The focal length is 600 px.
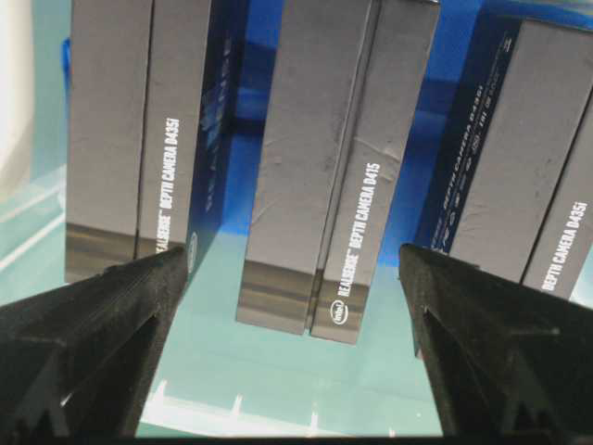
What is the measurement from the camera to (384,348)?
13.09 inches

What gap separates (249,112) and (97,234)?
11.3cm

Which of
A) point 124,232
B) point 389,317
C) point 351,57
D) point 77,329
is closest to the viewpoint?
point 77,329

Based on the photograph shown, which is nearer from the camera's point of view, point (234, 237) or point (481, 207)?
point (481, 207)

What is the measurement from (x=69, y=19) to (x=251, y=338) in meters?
0.185

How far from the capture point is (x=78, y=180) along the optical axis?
25.1cm

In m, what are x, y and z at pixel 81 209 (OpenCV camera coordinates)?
(-0.090, -0.009, 0.256)

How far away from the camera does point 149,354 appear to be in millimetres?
133

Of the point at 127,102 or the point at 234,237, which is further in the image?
the point at 234,237

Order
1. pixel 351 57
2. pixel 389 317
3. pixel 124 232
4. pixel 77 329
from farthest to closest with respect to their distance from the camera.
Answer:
pixel 389 317
pixel 124 232
pixel 351 57
pixel 77 329

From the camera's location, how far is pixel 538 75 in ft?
0.704

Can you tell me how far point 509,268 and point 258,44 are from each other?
169 millimetres

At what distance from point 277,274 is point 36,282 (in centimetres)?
13.3

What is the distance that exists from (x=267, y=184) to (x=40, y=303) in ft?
0.488

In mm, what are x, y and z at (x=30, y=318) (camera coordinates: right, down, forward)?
(-40, 13, 91)

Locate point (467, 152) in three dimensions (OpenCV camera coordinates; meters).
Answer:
(0.071, -0.033, 0.248)

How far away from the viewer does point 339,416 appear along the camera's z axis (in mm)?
298

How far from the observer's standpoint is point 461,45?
29.3 centimetres

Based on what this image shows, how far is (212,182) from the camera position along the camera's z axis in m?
0.296

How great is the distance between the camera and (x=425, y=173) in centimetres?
32.0

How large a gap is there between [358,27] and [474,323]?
14.1 cm

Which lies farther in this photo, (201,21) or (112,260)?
(112,260)

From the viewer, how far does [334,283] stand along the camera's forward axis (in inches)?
9.96
